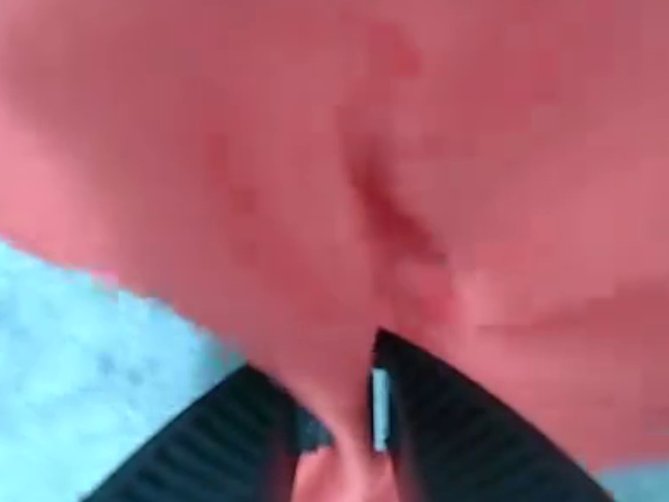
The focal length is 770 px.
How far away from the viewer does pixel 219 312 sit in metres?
0.139

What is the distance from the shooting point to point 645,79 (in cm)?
11.7

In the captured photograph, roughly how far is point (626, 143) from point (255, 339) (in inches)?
2.84

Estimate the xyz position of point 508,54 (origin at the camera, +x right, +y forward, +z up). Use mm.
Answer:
(26, 115, 30)

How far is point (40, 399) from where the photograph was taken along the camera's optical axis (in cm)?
16.6

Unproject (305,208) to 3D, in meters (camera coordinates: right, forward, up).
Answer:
(-0.005, 0.131, 0.007)

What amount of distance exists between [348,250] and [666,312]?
61mm

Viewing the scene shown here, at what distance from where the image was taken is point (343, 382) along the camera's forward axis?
124 millimetres

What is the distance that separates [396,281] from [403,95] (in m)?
0.035

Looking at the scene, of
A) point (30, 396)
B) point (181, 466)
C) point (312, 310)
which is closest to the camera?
point (181, 466)

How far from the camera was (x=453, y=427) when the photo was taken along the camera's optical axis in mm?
106

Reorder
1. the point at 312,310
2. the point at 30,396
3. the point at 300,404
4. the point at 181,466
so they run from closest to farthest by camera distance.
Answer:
the point at 181,466 → the point at 300,404 → the point at 312,310 → the point at 30,396

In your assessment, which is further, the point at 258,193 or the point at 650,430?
the point at 650,430

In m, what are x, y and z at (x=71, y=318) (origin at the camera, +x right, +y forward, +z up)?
(-0.050, 0.152, -0.013)

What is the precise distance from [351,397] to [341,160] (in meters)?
0.038

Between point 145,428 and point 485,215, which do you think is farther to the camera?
point 145,428

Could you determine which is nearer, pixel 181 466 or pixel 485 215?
pixel 181 466

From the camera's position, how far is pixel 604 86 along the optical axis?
117 mm

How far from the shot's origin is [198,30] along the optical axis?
0.112 m

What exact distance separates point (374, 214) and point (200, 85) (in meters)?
0.036

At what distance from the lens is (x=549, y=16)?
0.367 ft

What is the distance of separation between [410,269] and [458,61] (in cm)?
3.9

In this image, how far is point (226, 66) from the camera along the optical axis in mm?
116
